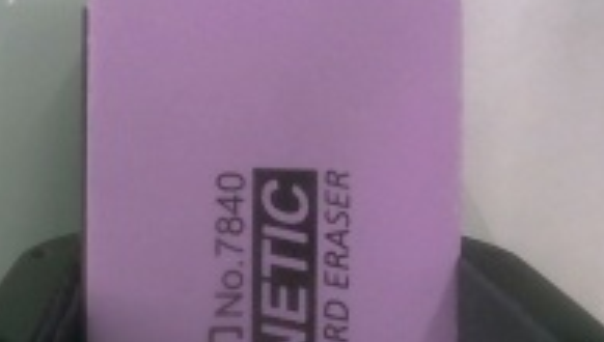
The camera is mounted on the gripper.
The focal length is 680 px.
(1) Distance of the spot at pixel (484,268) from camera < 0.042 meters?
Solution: No
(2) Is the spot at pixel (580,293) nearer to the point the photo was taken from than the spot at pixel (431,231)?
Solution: No
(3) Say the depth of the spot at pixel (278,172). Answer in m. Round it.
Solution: 0.09
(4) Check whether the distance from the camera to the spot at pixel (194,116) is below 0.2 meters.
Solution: Yes
